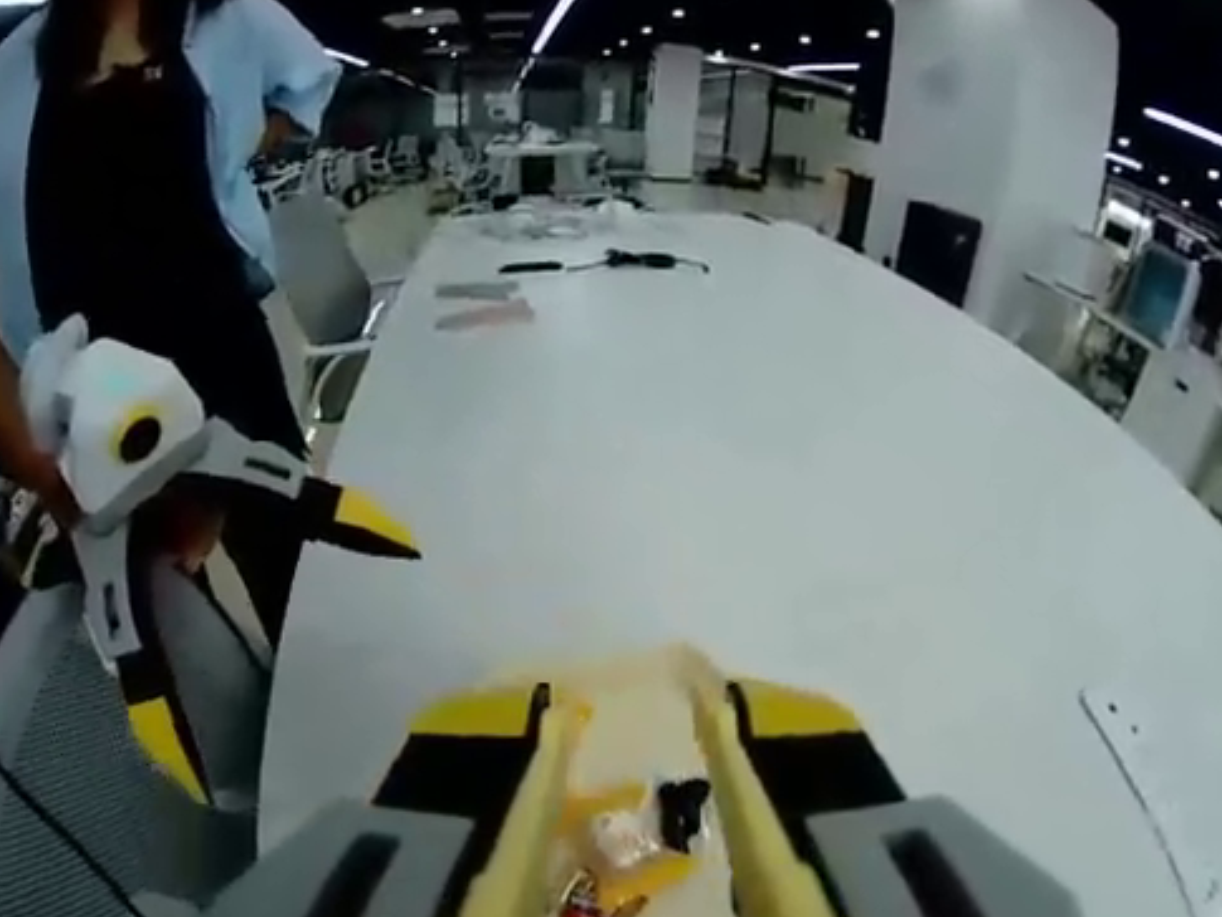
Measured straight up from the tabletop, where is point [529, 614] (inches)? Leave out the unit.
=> 0.0
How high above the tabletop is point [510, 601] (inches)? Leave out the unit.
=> 0.0
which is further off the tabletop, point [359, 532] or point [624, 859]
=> point [359, 532]
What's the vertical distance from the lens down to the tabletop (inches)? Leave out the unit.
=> 11.8
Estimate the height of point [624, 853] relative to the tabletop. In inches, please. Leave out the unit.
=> 1.4
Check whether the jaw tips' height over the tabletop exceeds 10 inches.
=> no
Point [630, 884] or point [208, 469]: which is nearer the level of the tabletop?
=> point [630, 884]
